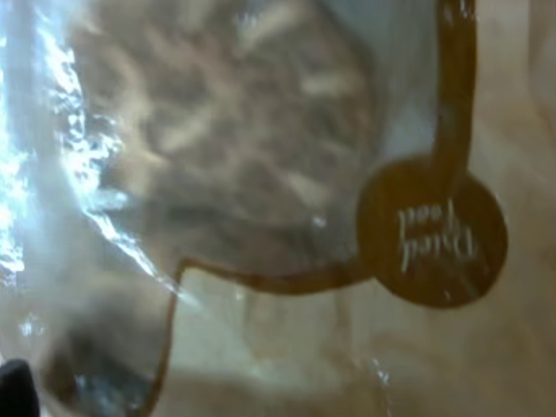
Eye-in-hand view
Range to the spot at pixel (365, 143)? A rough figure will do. 10 centimetres
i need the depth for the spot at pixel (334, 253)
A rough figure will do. 10 centimetres
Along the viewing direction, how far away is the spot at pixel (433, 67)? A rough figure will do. 9 centimetres
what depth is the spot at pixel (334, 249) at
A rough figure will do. 10 centimetres
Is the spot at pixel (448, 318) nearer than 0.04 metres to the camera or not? no
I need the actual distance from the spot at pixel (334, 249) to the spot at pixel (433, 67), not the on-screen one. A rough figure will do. 4 centimetres
